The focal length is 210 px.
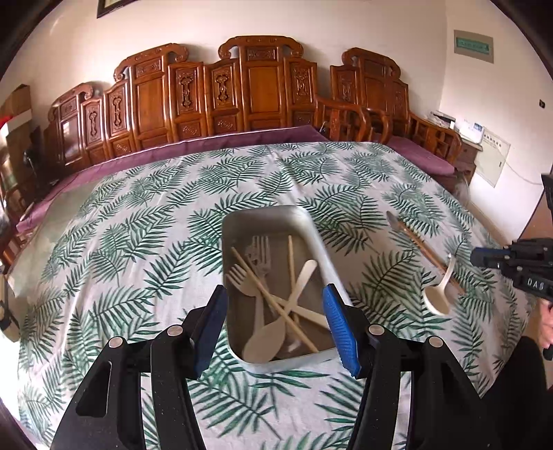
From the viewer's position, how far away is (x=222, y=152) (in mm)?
610

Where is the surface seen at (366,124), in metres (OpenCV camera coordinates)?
(0.371, -0.460, 0.735)

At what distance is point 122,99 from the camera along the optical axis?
2.829 ft

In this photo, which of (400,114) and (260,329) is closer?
(260,329)

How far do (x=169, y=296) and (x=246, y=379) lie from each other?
0.149 m

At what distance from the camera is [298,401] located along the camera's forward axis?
0.165 meters

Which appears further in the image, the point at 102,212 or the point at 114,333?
the point at 102,212

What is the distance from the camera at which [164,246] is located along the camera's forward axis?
1.046 ft

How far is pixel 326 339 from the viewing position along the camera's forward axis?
21.3 cm

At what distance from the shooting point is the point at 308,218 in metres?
0.289

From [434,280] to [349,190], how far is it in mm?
267

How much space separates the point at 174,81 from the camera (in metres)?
0.914

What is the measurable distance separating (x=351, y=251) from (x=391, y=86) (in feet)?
5.214

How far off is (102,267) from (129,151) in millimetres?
1156

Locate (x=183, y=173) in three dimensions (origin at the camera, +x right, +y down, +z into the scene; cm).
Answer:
(-24.7, -16.4, 51.0)

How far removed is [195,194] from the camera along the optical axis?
433 millimetres
